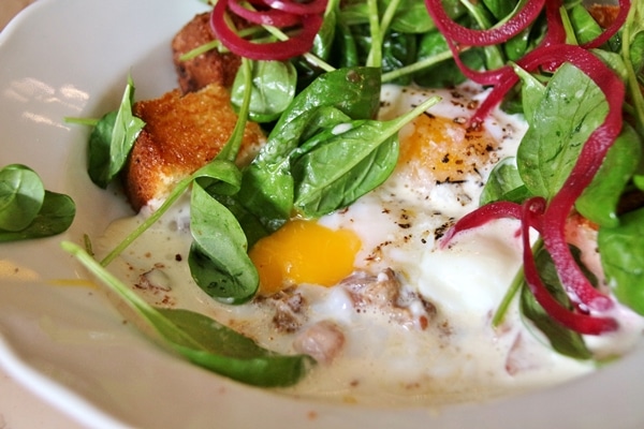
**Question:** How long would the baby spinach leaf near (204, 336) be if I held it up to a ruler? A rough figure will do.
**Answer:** It's about 69 millimeters long.

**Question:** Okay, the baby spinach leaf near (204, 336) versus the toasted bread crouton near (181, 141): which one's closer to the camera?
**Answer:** That would be the baby spinach leaf.

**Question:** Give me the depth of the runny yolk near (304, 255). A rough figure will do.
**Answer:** Roughly 297 millimeters from the viewpoint.

